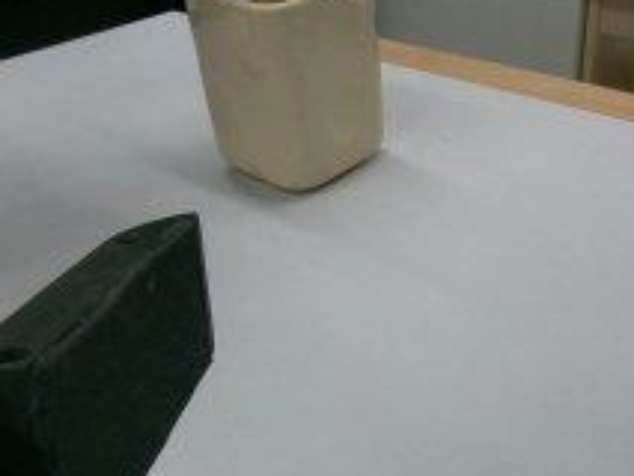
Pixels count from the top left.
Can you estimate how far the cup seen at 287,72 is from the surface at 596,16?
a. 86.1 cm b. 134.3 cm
b
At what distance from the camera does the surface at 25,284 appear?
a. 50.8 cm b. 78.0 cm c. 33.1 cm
c
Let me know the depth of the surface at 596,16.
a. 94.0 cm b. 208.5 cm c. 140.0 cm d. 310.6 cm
c
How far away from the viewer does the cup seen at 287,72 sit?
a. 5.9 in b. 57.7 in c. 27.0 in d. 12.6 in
d
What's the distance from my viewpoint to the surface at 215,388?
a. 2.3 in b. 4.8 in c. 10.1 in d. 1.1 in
c
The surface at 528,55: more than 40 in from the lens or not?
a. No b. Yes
b
